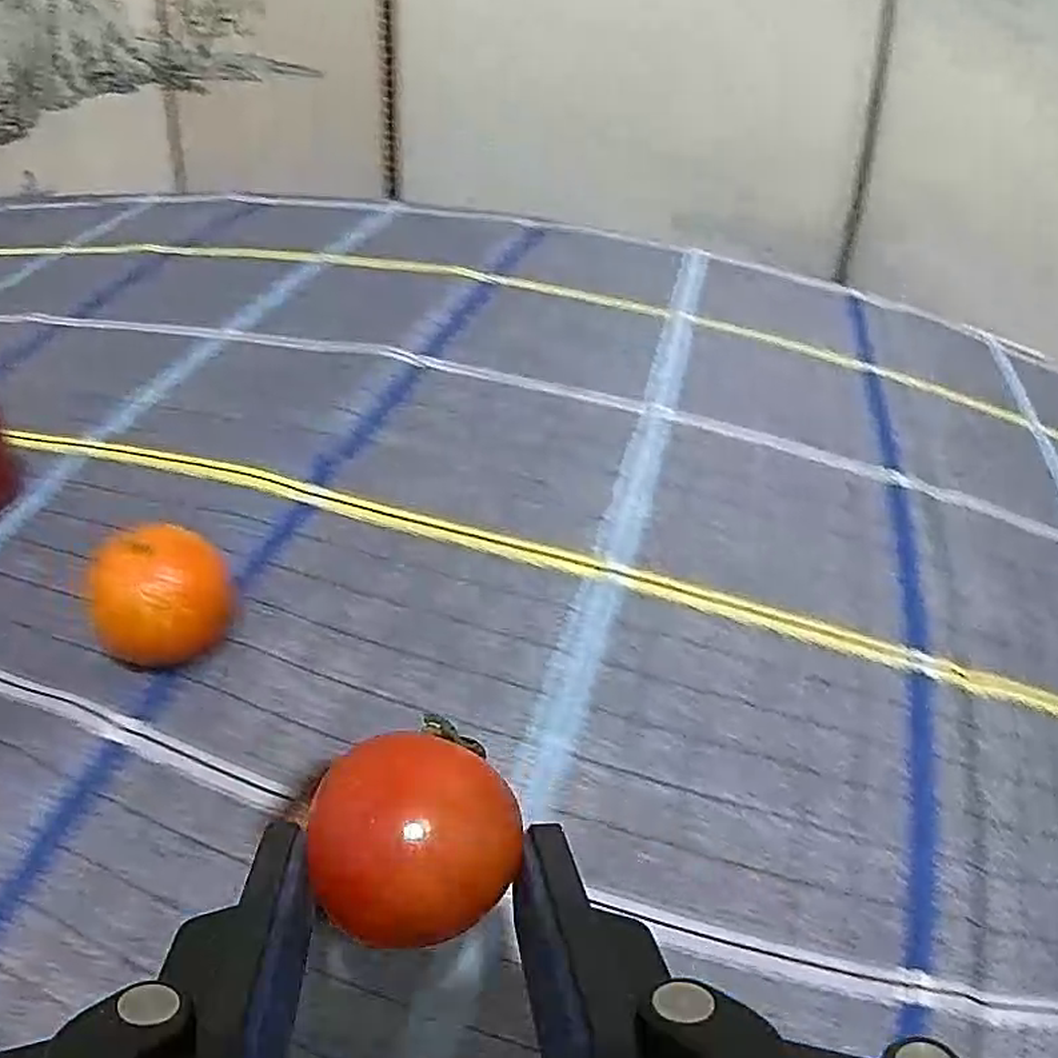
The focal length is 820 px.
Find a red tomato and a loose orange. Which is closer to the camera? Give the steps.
Red tomato: at (416, 841), depth ≈ 10.4 cm
Loose orange: at (159, 594), depth ≈ 20.9 cm
Comparison: 10.4 < 20.9
Closer to the camera: red tomato
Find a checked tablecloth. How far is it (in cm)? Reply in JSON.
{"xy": [817, 561], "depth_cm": 25.5}
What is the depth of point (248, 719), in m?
0.21
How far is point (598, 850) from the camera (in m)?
0.18
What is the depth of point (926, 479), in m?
0.29
